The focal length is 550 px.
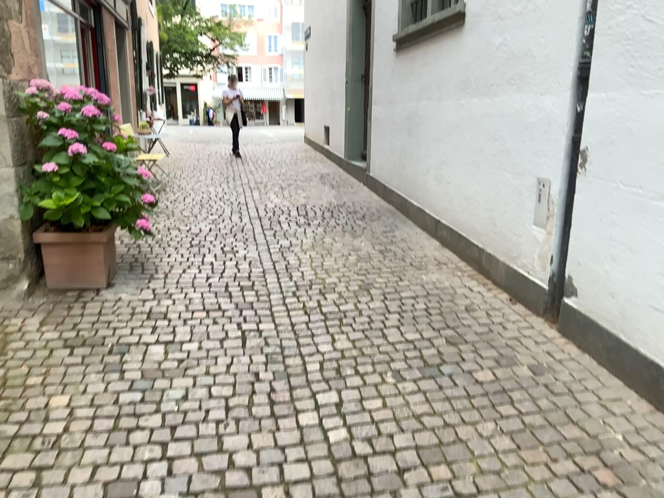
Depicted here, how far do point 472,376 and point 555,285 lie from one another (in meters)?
0.84

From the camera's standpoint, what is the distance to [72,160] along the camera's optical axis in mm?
3383

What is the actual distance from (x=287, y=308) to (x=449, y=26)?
108 inches

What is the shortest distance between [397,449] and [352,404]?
356 mm

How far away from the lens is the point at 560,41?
3.01 m

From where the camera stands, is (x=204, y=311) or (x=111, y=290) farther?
(x=111, y=290)

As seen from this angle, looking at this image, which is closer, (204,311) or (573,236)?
(573,236)

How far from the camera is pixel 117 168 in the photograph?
11.8ft

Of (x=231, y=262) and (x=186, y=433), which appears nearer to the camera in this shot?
(x=186, y=433)

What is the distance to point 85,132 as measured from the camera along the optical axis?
3711 mm

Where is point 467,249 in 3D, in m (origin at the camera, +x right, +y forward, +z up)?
(1.10, 4.30, 0.00)

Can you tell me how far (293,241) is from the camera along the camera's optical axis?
16.2 feet

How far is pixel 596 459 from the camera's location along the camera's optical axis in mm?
2082

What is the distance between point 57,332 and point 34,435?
3.20 feet

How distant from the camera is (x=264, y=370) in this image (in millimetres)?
2777

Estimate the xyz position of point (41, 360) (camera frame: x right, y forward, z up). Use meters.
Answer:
(-1.43, 2.77, -0.56)

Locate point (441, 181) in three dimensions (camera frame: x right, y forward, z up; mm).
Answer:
(1007, 4840, 596)

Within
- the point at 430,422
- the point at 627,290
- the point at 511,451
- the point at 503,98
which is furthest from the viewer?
the point at 503,98

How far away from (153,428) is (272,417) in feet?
1.63

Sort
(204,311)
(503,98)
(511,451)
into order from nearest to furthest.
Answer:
(511,451) < (204,311) < (503,98)

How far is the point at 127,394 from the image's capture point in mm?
2514

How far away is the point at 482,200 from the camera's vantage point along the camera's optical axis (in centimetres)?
406

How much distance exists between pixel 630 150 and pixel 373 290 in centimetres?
182
